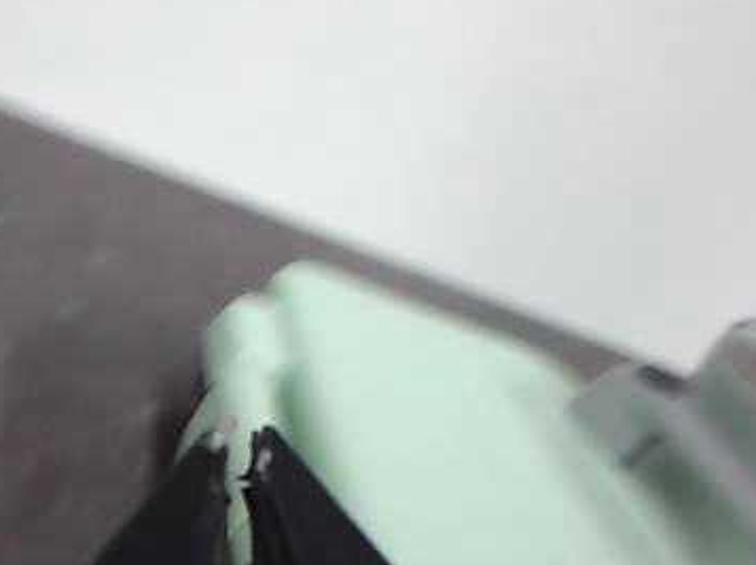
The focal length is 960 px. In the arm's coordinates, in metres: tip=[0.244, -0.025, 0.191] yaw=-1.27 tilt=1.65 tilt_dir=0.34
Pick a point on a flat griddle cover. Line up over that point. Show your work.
Flat griddle cover: at (479, 462)
Where the gripper would land: below the picture
Offset right in the picture: about 0.120 m
Offset up in the picture: about 0.196 m
Picture right, in the arm's axes = (cos(yaw), sin(yaw)) = (cos(-1.27), sin(-1.27)) = (0.296, -0.955)
Picture up, in the arm's axes = (-sin(yaw), cos(yaw)) = (0.955, 0.296)
Move = offset right * picture right + offset up * picture up = 0.120 * (0.296, -0.955) + 0.196 * (0.955, 0.296) = (0.223, -0.057) m
Target = tip + move = (0.244, -0.025) + (0.223, -0.057) = (0.467, -0.082) m
Length of the move = sqrt(0.223^2 + (-0.057)^2) = 0.230 m
Already lined up (within 0.02 m)? 0.230 >= 0.02, so no
